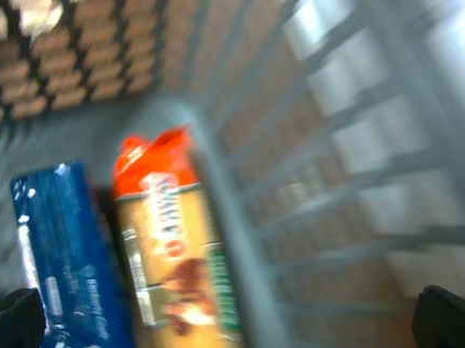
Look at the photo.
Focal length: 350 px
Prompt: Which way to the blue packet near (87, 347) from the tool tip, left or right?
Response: left

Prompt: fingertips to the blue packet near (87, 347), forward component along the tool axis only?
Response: 7.5 cm

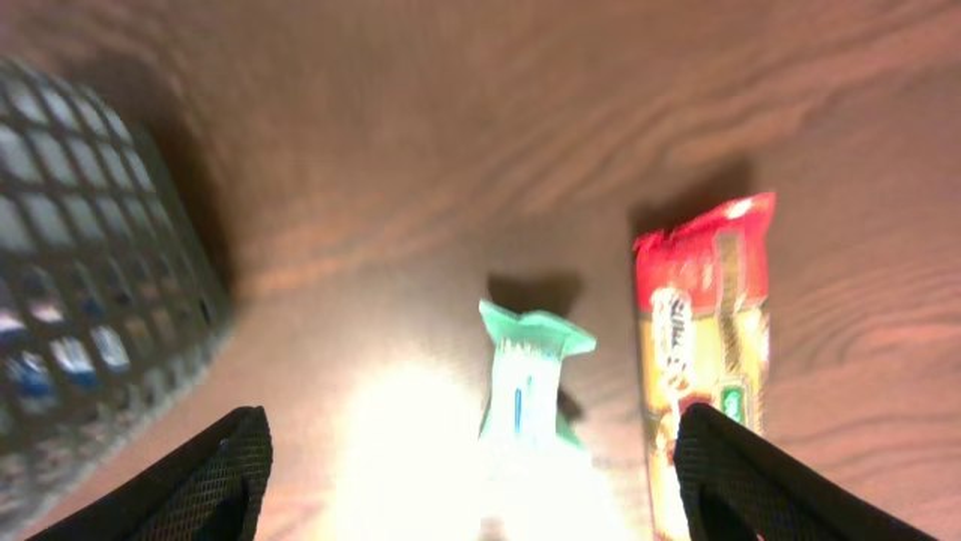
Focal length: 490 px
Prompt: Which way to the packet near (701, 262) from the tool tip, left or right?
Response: right

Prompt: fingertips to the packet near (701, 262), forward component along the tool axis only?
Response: 22.3 cm

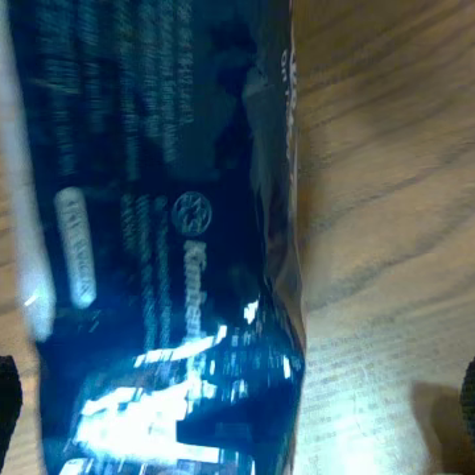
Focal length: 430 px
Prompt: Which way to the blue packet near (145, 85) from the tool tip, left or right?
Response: left

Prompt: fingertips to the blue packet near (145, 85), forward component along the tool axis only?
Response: 0.7 cm

